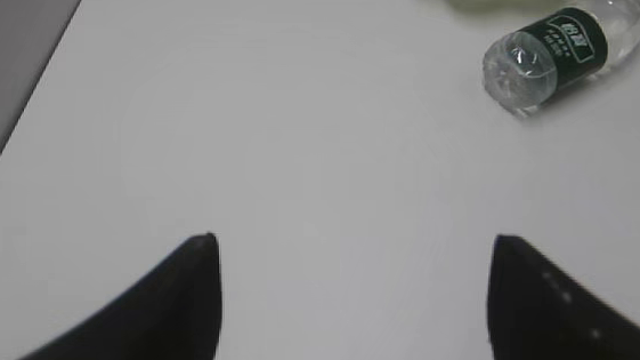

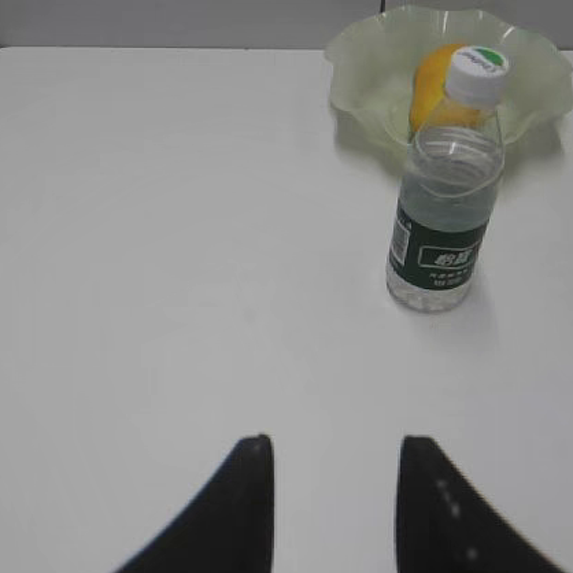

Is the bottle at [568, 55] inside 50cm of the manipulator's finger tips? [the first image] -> yep
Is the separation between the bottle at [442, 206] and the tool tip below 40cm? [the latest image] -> yep
